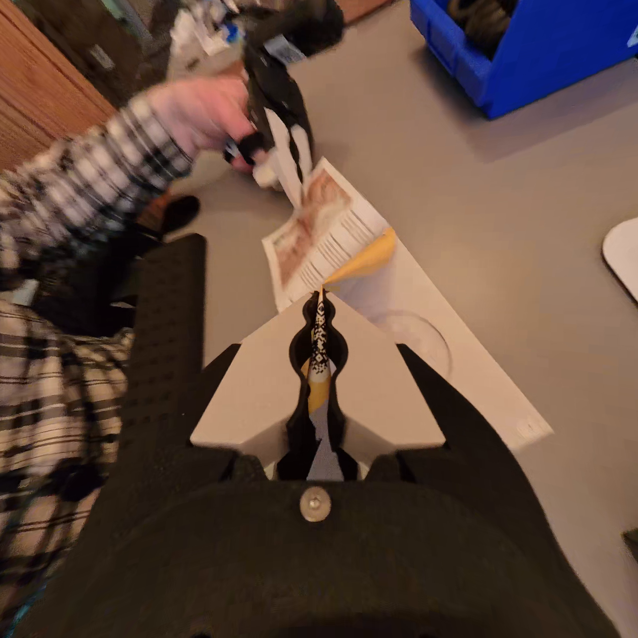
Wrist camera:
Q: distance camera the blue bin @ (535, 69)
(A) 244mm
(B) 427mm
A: (A)
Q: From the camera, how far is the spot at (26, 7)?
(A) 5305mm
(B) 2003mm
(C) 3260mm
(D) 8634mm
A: (B)
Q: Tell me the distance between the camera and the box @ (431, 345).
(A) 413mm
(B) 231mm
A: (B)
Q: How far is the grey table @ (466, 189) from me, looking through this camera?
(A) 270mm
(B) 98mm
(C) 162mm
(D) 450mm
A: (A)
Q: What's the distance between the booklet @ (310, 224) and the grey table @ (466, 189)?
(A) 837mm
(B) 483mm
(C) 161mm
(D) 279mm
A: (C)
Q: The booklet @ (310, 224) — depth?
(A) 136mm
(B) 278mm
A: (B)
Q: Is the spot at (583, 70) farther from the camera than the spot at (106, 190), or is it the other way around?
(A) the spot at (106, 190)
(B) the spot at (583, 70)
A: (A)
